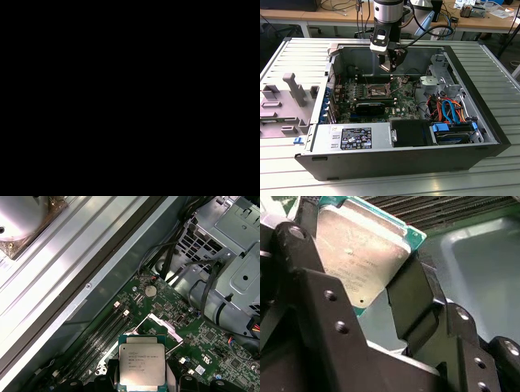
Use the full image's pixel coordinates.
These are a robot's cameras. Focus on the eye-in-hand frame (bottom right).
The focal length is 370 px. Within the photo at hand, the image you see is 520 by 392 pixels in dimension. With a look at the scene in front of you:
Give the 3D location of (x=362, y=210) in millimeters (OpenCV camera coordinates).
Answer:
(-11, -33, 143)

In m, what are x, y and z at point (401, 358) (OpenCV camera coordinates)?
(0.002, 0.016, 0.096)

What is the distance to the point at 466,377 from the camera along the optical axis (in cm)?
9.5

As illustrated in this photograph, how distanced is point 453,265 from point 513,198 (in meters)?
0.067

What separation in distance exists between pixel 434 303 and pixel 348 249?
0.131 feet

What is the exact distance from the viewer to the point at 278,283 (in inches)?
4.01

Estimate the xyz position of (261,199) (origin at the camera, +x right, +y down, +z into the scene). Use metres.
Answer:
(-0.095, -0.070, 0.255)

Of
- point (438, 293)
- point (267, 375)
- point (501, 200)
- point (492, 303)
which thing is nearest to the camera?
point (267, 375)

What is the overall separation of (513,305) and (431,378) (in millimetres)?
149

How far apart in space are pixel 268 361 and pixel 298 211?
0.073m

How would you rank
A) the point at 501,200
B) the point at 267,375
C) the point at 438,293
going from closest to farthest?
the point at 267,375, the point at 438,293, the point at 501,200

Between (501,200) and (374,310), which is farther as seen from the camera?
(501,200)

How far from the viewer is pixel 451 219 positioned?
0.282 m

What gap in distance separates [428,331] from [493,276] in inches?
5.48

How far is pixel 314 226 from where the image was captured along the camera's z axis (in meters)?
0.127

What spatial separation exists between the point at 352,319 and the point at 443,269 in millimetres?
185

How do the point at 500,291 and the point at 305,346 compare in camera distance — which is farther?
the point at 500,291

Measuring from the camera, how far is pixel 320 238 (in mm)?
139

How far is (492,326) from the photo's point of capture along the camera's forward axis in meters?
0.224

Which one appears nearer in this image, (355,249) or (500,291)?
(355,249)

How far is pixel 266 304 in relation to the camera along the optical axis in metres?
0.112

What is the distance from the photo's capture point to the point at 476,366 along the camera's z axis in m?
0.102

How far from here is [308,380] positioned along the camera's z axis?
74 mm
